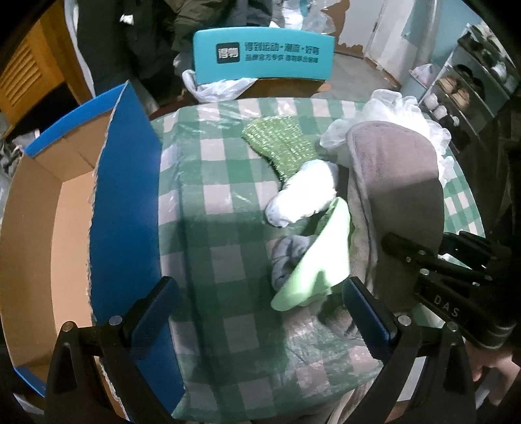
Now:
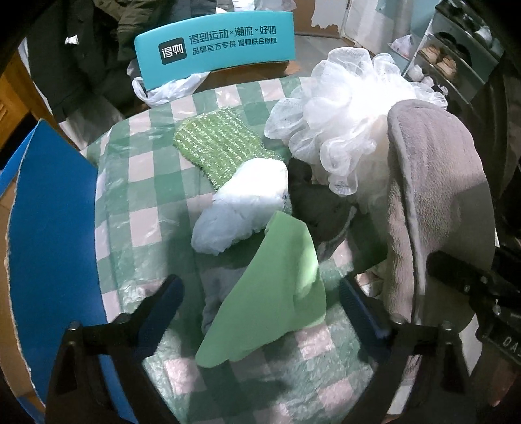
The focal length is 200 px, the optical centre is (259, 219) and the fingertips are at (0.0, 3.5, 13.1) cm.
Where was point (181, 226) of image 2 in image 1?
[251, 203]
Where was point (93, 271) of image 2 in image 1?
[155, 234]
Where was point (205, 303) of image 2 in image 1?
[275, 263]
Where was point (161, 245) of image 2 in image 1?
[232, 216]
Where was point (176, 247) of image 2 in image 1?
[245, 219]
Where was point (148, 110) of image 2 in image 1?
[212, 103]
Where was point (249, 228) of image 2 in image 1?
[313, 209]
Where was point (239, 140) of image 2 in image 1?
[299, 144]
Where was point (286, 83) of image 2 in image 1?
[331, 104]
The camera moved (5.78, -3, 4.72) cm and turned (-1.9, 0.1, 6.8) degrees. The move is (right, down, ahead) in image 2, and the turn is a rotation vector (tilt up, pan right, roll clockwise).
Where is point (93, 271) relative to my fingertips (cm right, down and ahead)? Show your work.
Match in image 1: (155, 234)
Lens distortion: too large to triangulate
Depth by eye ≈ 14.1 cm
Right of the camera ≈ -16.4 cm
Down from the camera ≈ 5.0 cm
Offset = (right, down, depth) - fingertips = (-16.4, 5.0, 14.1) - (0.0, 3.5, 13.1) = (-16.4, 1.5, 1.0) cm
Would closing now pinch that exact spot? no
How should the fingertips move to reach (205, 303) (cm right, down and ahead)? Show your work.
Match in image 1: (275, 263)
Lens distortion: small
Corrected for the turn = (275, 263) rotated by (1.9, -0.1, -6.8) degrees = (279, 254)
Disparity in x = 279 - 205 = 74 px
Pixels from centre = 279 - 259 = 20 px
Depth = (focal length × move right - pixels from centre × move ahead) / disparity = (200 × 5.78 - 20 × 4.72) / 74 = (1156 - 94.4) / 74 = 1061.6 / 74 = 14.3 cm
Right of the camera ≈ -4.2 cm
Down from the camera ≈ 6.5 cm
Offset = (right, down, depth) - fingertips = (-4.2, 6.5, 14.3) - (0.0, 3.5, 13.1) = (-4.2, 3.0, 1.2) cm
Would closing now pinch that exact spot? no
